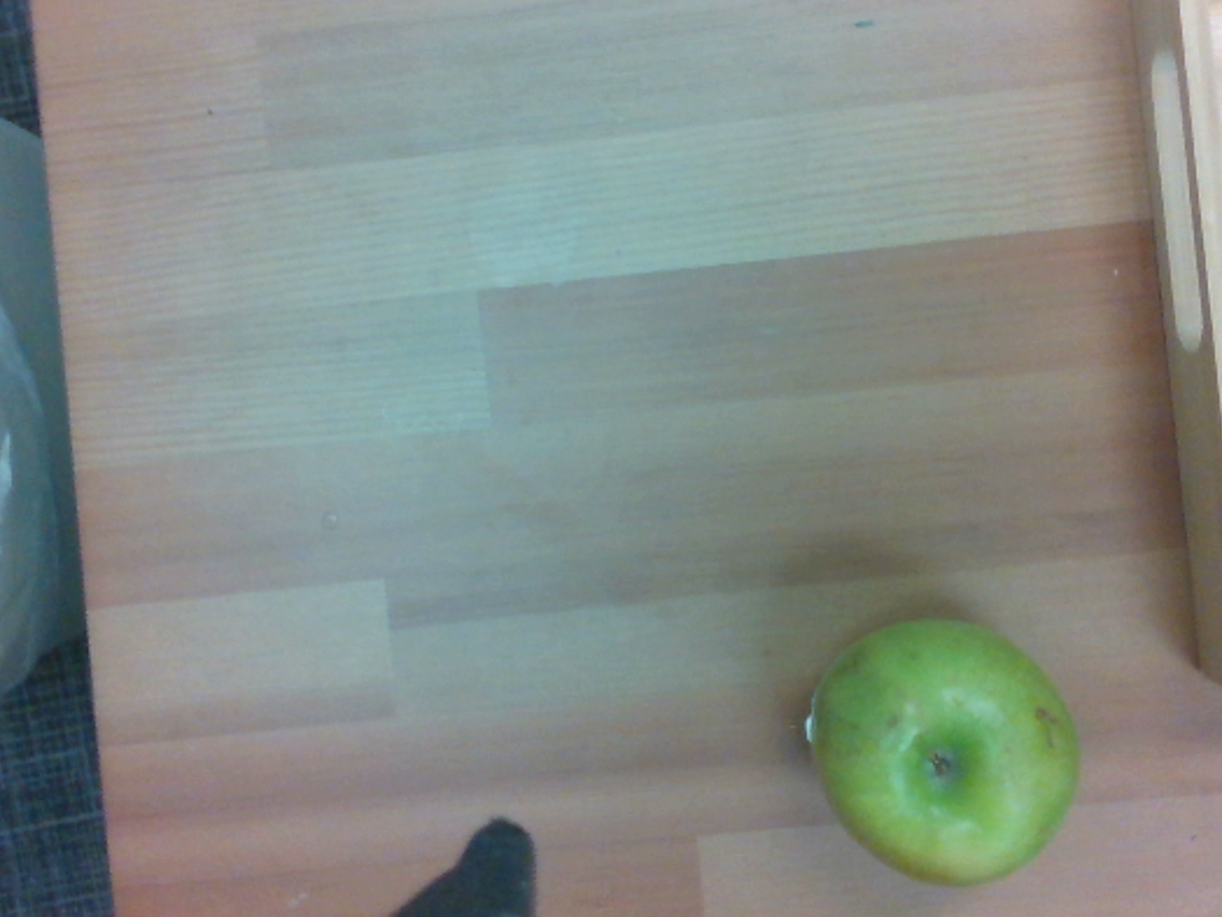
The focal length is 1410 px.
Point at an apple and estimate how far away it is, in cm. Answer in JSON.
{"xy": [943, 736], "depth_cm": 35.3}
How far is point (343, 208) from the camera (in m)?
0.412
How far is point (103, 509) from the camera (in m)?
0.413
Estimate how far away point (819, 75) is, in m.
0.411
